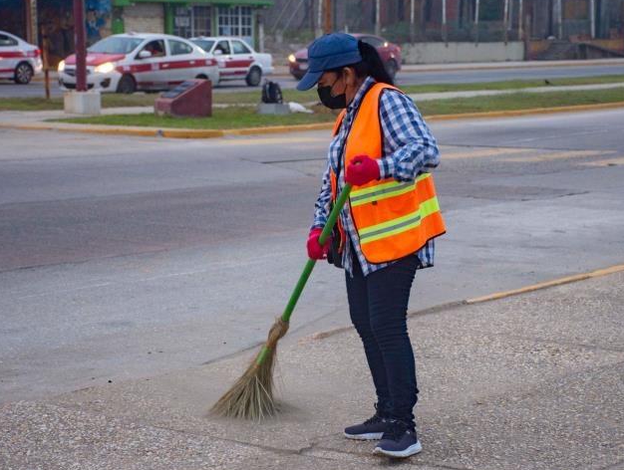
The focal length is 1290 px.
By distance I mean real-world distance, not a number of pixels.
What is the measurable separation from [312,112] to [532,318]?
61.7 feet

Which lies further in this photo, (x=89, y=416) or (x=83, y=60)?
(x=83, y=60)

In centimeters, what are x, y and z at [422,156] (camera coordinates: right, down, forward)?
(41, -29, 483)

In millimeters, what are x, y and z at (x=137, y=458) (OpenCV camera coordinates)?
(-688, 880, 5056)

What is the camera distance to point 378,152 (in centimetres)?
499

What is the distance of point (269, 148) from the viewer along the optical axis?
19415mm

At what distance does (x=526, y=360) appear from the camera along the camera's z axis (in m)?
6.61

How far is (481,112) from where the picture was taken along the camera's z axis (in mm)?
26881

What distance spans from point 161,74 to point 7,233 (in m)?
21.9

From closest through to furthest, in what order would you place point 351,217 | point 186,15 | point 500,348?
1. point 351,217
2. point 500,348
3. point 186,15

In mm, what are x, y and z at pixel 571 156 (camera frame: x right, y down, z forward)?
(3715, -1119, 18433)

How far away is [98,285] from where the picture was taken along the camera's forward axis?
29.1ft

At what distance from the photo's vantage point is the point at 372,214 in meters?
4.98

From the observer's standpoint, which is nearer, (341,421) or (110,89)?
(341,421)

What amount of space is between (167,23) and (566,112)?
27.2 meters

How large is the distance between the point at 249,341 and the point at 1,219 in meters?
5.33

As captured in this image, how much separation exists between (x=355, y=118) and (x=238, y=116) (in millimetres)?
19690

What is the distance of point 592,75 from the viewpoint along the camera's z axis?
45.7 metres

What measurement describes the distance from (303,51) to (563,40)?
3110 cm

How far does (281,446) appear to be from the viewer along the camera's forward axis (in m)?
5.22

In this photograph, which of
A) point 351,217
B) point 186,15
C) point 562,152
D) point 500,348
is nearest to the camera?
point 351,217

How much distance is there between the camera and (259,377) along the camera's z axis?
223 inches

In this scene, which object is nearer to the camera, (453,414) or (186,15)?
(453,414)
